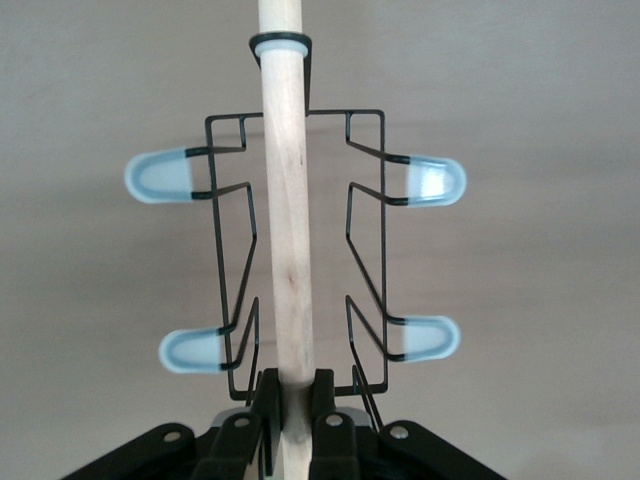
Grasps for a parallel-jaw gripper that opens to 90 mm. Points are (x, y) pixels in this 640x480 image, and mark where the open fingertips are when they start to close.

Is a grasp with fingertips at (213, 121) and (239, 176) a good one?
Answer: Yes

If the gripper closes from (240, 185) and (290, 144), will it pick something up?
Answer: No

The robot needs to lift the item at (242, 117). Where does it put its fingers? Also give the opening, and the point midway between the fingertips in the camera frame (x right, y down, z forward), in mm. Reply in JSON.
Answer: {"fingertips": [[216, 154], [269, 114]], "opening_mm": 66, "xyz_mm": [-80, -108, 381]}

